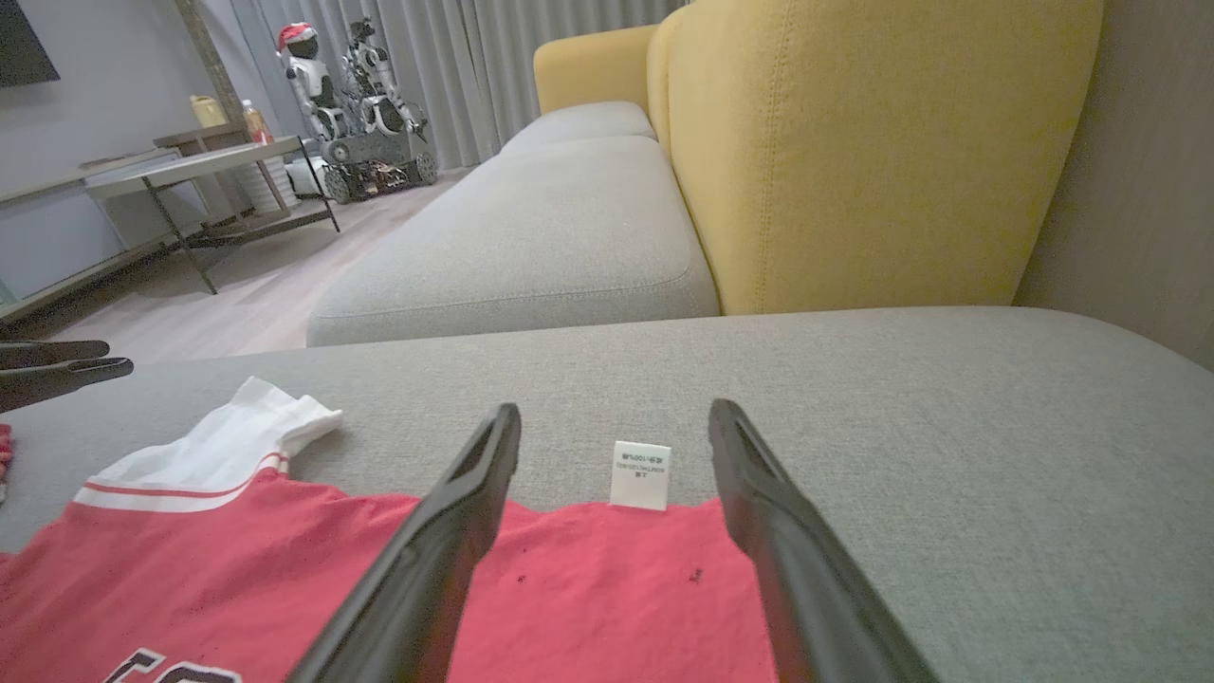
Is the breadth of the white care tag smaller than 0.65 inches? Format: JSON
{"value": false}

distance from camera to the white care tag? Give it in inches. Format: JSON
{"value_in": 8.5}

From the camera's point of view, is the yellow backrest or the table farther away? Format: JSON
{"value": "table"}

